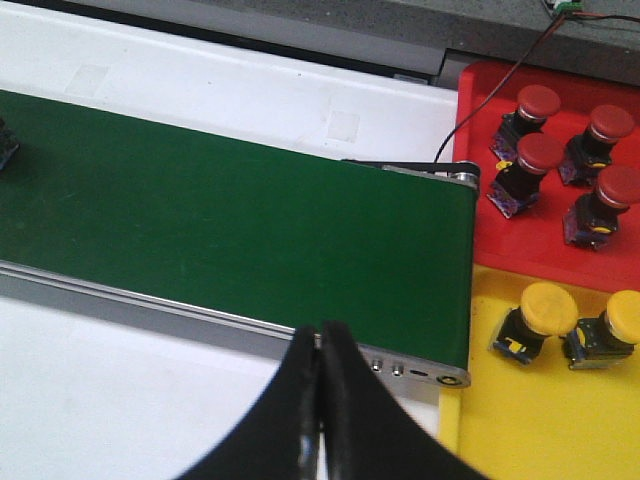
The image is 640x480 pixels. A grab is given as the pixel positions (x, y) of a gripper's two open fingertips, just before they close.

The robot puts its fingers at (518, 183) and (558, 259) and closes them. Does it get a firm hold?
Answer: No

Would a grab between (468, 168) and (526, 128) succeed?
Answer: No

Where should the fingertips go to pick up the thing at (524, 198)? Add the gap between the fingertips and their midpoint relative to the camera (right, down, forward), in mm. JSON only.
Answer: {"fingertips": [[503, 141], [545, 206]], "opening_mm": 75, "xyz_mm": [180, -49, 430]}

